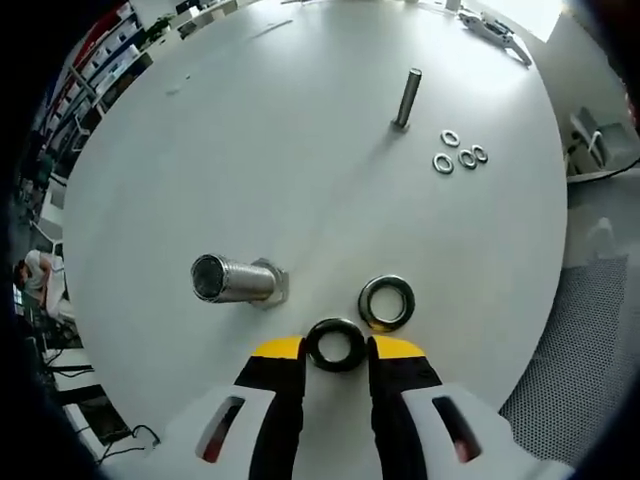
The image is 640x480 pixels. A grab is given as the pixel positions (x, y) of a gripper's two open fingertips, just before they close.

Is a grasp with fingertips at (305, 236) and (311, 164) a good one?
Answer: No

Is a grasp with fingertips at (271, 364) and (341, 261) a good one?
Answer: No

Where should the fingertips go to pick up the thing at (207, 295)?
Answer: [[244, 324], [251, 243]]

